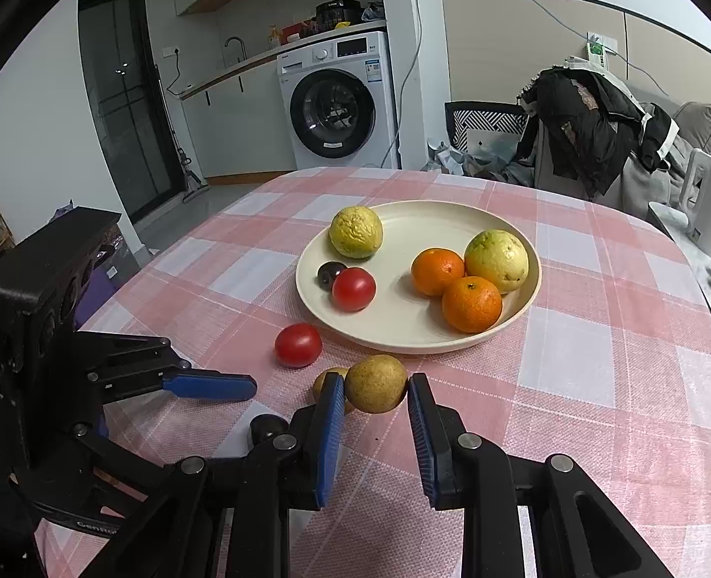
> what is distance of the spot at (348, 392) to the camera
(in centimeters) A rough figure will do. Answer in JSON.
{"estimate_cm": 12}
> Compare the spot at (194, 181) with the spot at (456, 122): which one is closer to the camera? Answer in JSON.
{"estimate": "spot at (456, 122)"}
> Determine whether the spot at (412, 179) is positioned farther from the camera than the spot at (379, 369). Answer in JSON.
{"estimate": true}
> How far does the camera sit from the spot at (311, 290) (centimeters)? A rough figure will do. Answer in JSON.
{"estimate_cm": 25}
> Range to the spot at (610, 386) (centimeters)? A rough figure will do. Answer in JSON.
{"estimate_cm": 14}
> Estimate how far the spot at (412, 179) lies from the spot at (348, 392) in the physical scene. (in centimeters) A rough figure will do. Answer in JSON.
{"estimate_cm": 40}
